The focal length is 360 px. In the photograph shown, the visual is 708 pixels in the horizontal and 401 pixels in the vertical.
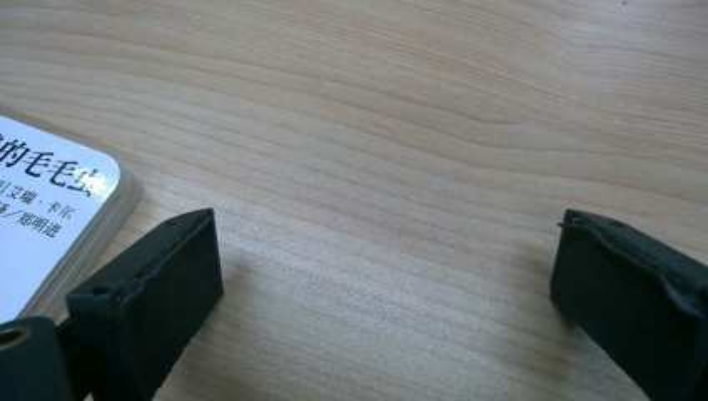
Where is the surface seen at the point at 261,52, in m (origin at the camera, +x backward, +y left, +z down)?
(-0.139, 0.035, -0.056)

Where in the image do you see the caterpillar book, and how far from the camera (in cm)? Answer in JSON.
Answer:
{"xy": [52, 208], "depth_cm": 9.6}

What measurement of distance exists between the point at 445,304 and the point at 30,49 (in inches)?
7.02

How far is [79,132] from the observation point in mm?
122

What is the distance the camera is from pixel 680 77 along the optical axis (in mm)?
131

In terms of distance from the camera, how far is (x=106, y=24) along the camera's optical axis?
0.482 feet

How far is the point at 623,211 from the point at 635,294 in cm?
5.6

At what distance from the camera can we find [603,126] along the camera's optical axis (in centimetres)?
12.1

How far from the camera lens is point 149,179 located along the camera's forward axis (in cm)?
11.3

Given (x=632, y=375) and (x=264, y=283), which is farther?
(x=264, y=283)

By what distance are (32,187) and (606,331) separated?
14.2 cm

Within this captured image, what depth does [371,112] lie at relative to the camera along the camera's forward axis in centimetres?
12.5

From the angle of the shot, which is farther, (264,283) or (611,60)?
(611,60)

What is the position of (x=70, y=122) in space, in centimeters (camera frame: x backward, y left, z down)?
(-12.4, 9.7, -2.7)

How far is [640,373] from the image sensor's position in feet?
0.207

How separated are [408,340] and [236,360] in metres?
0.043

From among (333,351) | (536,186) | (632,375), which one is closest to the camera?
(632,375)

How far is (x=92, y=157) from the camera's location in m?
0.103
